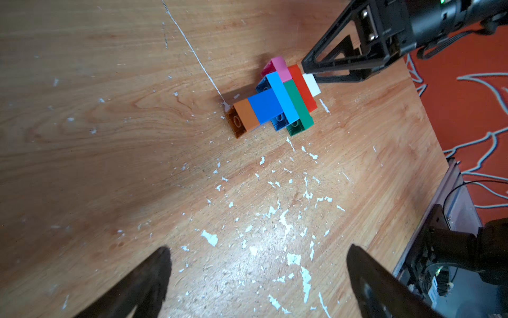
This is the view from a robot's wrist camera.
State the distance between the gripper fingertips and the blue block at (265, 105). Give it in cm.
15.1 centimetres
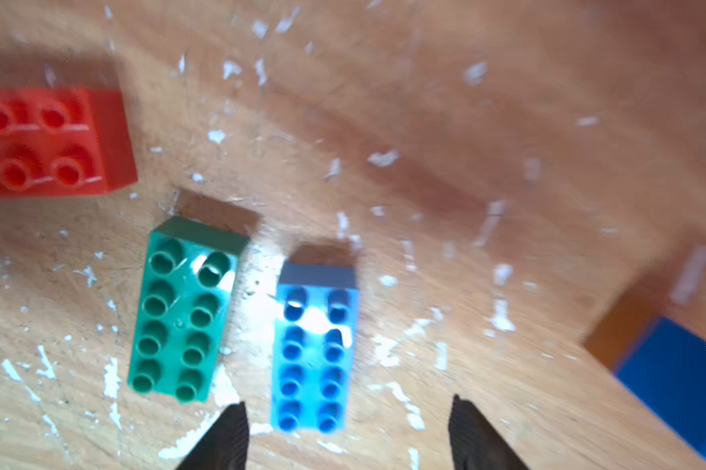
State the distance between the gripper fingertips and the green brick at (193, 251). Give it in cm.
7.5 centimetres
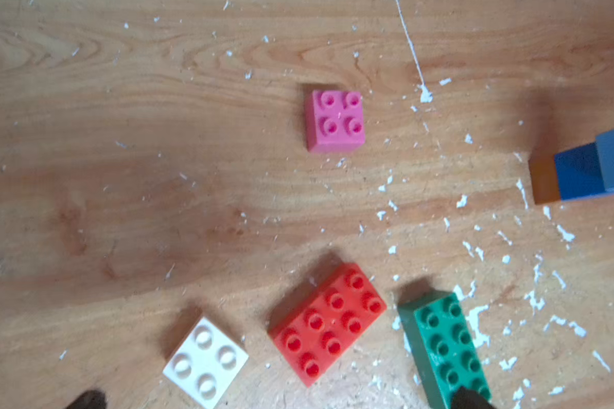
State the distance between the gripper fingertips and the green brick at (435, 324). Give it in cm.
14.6 centimetres
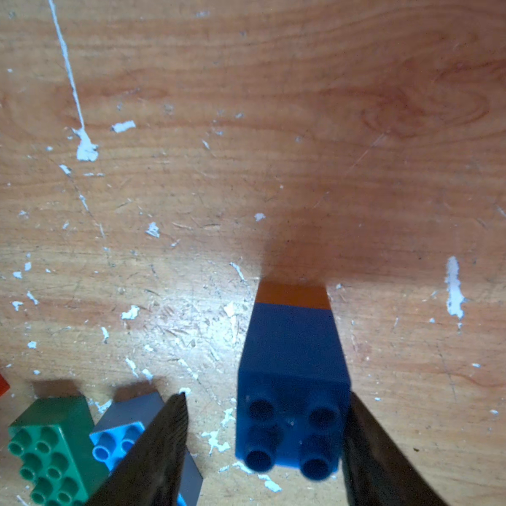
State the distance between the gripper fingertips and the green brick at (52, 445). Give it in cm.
12.9 centimetres
